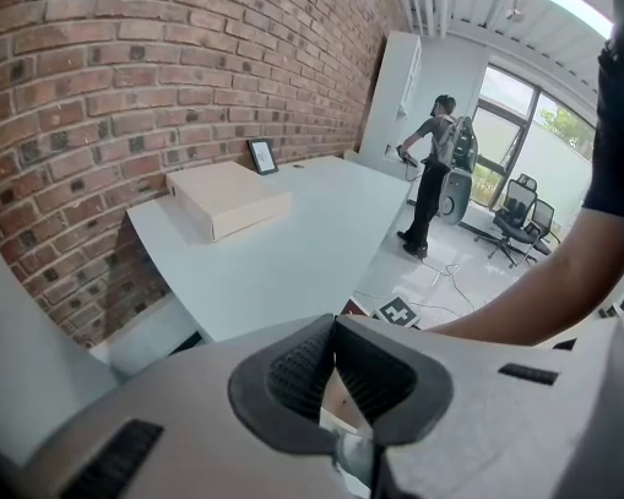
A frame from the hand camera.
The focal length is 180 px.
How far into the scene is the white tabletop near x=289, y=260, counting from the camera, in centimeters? 38.4 cm
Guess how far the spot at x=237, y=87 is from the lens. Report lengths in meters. 0.481 m
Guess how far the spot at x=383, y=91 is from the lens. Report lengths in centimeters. 117.8 cm
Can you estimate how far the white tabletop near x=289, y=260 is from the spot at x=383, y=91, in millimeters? 1716 mm
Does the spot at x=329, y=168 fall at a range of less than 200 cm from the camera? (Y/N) Y
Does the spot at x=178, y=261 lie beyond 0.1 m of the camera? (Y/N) Y
